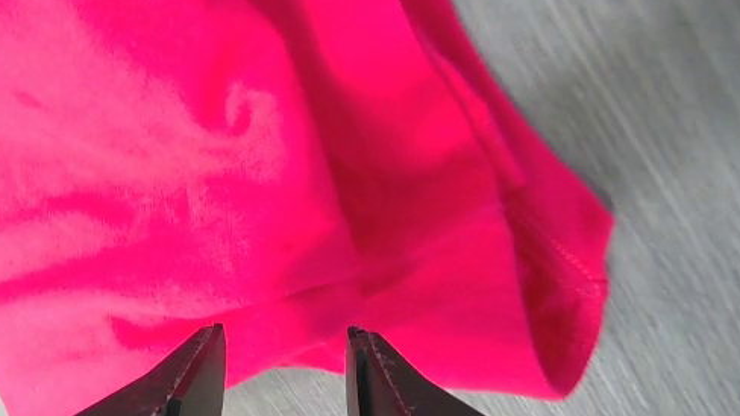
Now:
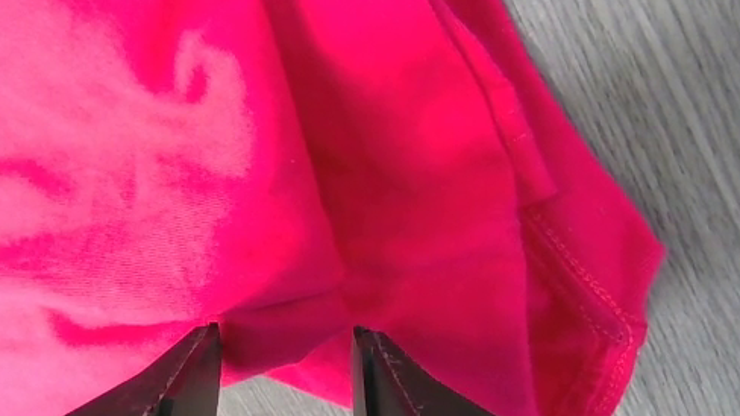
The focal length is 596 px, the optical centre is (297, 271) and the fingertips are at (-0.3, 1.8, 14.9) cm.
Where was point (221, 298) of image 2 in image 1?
[265, 287]
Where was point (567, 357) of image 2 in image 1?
[550, 316]
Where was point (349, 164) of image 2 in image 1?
[361, 172]
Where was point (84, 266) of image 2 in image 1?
[147, 272]
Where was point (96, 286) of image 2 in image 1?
[160, 286]
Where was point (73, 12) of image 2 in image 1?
[148, 71]
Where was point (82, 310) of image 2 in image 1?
[147, 309]
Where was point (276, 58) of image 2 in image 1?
[301, 93]
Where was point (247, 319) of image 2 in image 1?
[288, 303]
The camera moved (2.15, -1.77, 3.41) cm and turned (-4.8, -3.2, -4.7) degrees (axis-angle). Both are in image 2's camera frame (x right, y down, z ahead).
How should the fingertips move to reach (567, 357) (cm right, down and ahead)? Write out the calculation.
Same point in image 1: (550, 316)
Lens distortion: small
With the camera's turn undone = (550, 316) rotated by (4.8, 3.2, 4.7) degrees = (586, 289)
Shift in y = 289 - 357 = -68 px
Pixels from centre = 289 - 271 = 18 px
Depth = (focal length * move down - pixels from centre * move ahead) / shift = (596 * (-1.77) - 18 * 3.41) / (-68) = (-1054.92 - 61.38) / (-68) = -1116.3 / (-68) = 16.4 cm
Right of the camera = (x - centre x) * depth / focal length = (567 - 297) * 16.4 / 596 = 7.4 cm
Down from the camera = (y - centre y) * depth / focal length = (357 - 271) * 16.4 / 596 = 2.4 cm
Offset = (right, down, depth) - fingertips = (7.4, 2.4, 16.4) - (-0.3, 1.8, 14.9) = (7.7, 0.6, 1.5) cm
Between the fingers? no
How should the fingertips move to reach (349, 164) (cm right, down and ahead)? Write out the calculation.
Same point in image 1: (361, 172)
Lens distortion: small
With the camera's turn undone = (361, 172) rotated by (4.8, 3.2, 4.7) degrees = (407, 126)
Shift in x = 407 - 349 = 58 px
Pixels from centre = 407 - 297 = 110 px
Depth = (focal length * move right - pixels from centre * move ahead) / shift = (596 * 2.15 - 110 * 3.41) / 58 = (1281.4 - 375.1) / 58 = 906.3 / 58 = 15.6 cm
Right of the camera = (x - centre x) * depth / focal length = (349 - 297) * 15.6 / 596 = 1.4 cm
Down from the camera = (y - centre y) * depth / focal length = (164 - 271) * 15.6 / 596 = -2.8 cm
Offset = (right, down, depth) - fingertips = (1.4, -2.8, 15.6) - (-0.3, 1.8, 14.9) = (1.7, -4.6, 0.7) cm
Between the fingers? no
